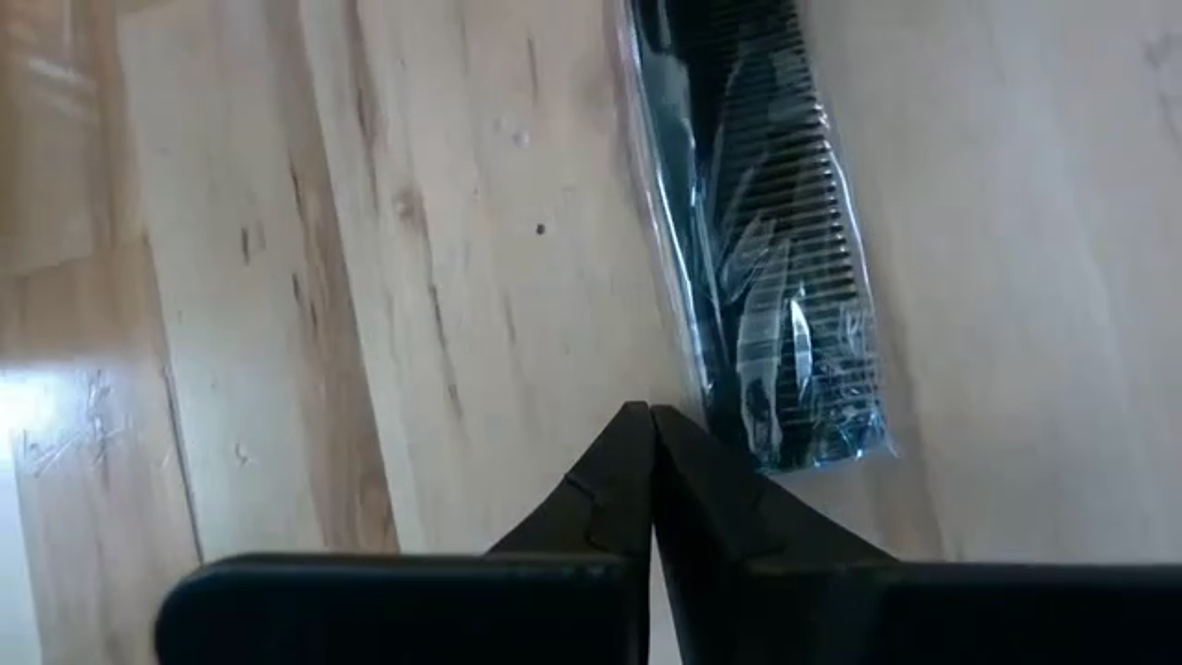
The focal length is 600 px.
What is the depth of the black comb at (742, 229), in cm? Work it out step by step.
Real size: about 2.8 cm
Edges: (673, 243), (851, 209)
Apparent size = sqrt((851 - 673)^2 + (243 - 209)^2) = 181 px
Distance from the camera = focal length * real size / apparent size = 600 * 2.8 / 181 = 9.3 cm
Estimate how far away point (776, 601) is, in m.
0.05
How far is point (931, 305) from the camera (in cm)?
9.1
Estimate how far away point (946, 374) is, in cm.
9.1
